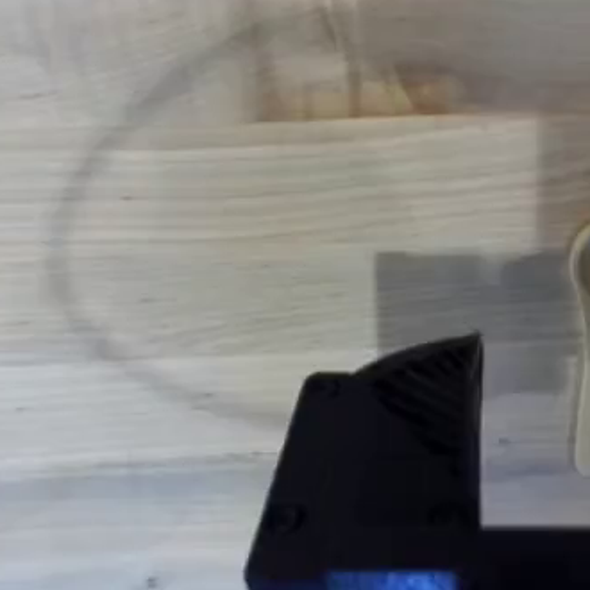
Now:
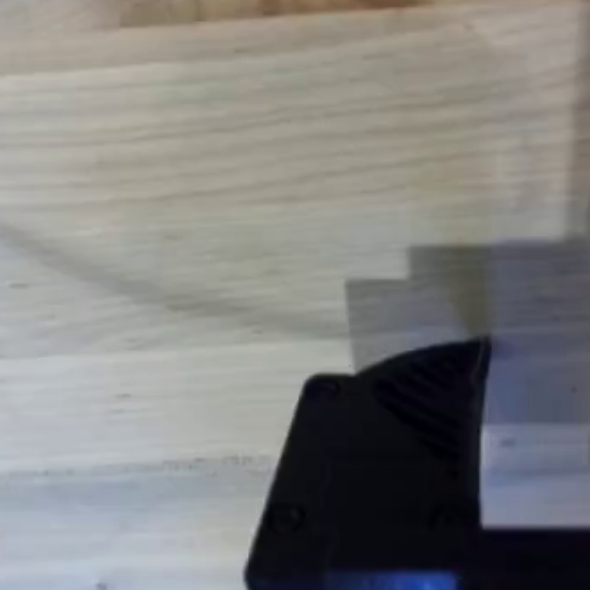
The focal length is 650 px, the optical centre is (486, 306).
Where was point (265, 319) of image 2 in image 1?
[325, 332]
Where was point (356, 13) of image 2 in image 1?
[412, 116]
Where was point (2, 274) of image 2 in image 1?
[135, 291]
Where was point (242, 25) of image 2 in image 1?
[336, 122]
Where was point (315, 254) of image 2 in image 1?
[368, 282]
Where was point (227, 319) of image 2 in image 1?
[297, 331]
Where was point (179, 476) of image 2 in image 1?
[238, 469]
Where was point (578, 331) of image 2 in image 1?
[558, 347]
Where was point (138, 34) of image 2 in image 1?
[266, 126]
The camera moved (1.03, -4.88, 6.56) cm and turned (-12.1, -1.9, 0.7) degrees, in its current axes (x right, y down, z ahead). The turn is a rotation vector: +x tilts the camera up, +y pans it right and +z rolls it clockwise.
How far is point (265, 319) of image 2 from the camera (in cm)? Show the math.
In image 1: (325, 332)
Lens distortion: small
Without the rotation = (325, 332) rotated by (12.1, 1.9, -0.7) degrees = (345, 196)
Parallax in y = 196 − 319 = -123 px
Pixels from centre = 196 − 306 = -110 px
Depth = (focal length × move down − pixels from centre × move ahead) / parallax = (650 × (-4.88) − (-110) × 6.56) / (-123) = (-3172 − (-721.6)) / (-123) = -2450.4 / (-123) = 19.9 cm
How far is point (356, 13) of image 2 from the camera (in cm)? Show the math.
In image 1: (412, 116)
Lens distortion: small
Without the rotation = (412, 116) rotated by (12.1, 1.9, -0.7) degrees = (425, -43)
Parallax in x = 425 − 356 = 69 px
Pixels from centre = 425 − 486 = -61 px
Depth = (focal length × move right − pixels from centre × move ahead) / parallax = (650 × 1.03 − (-61) × 6.56) / 69 = (669.5 − (-400.16)) / 69 = 1069.66 / 69 = 15.5 cm
